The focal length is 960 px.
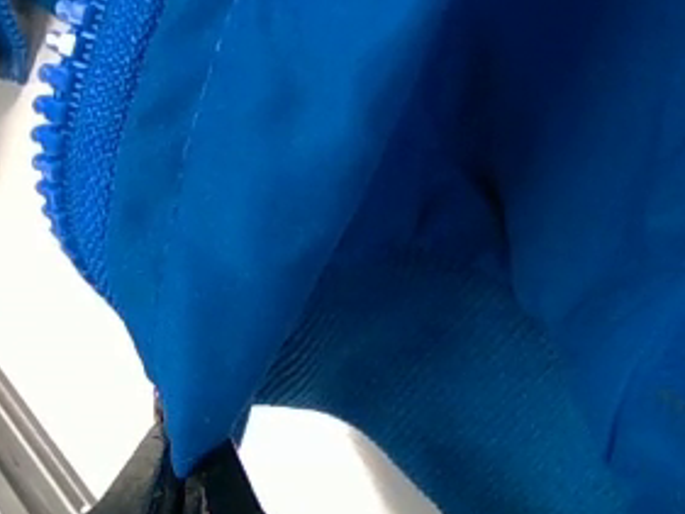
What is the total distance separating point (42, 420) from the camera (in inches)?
11.41

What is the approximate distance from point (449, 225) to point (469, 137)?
16mm

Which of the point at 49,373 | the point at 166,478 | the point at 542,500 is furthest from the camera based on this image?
the point at 49,373

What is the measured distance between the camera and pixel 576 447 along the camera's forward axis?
0.16m

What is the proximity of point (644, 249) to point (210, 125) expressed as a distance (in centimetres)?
7.3

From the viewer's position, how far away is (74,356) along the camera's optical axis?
27.3 centimetres

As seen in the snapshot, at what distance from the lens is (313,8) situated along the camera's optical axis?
123 millimetres

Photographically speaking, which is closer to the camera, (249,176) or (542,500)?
(249,176)

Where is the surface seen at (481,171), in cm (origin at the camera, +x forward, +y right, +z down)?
(17.6, 2.4, -1.5)

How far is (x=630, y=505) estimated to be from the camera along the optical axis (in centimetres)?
15.8

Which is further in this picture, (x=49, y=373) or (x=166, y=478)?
(x=49, y=373)

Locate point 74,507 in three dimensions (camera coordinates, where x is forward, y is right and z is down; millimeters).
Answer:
(284, -83, 77)

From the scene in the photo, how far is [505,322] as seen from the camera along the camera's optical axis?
0.560 ft

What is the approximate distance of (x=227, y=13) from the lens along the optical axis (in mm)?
130

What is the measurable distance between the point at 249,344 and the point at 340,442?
0.299 ft

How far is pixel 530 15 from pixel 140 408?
0.15 meters

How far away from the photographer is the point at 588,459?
0.16 metres

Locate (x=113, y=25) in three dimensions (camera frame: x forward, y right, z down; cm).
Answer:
(14.1, -3.4, -3.4)

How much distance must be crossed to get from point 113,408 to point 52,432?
1.41 inches

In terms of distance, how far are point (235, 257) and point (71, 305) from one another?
164 millimetres

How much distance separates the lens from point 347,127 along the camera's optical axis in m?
0.12

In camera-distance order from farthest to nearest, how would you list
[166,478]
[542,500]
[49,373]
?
[49,373] → [542,500] → [166,478]
